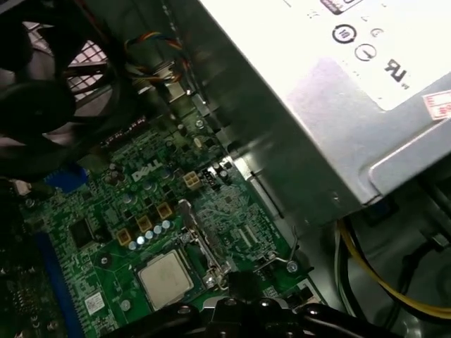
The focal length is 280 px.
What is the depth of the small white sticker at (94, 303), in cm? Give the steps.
Physical size ~ 1.4 cm
Endpoints: (86, 308), (102, 299)
Size in the image = sqrt((102 - 86)**2 + (308 - 299)**2) = 18 px
Distance from the camera = focal length * physical size / size in the image = 280 * 1.4 / 18 = 21.8 cm
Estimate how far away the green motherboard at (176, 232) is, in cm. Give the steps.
Physical size ~ 16.0 cm
Endpoints: (72, 301), (249, 185)
Size in the image = sqrt((249 - 72)**2 + (301 - 185)**2) = 212 px
Distance from the camera = focal length * physical size / size in the image = 280 * 16.0 / 212 = 21.1 cm
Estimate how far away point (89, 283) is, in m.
0.209
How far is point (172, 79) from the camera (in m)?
0.203
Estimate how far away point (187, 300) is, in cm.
19.4
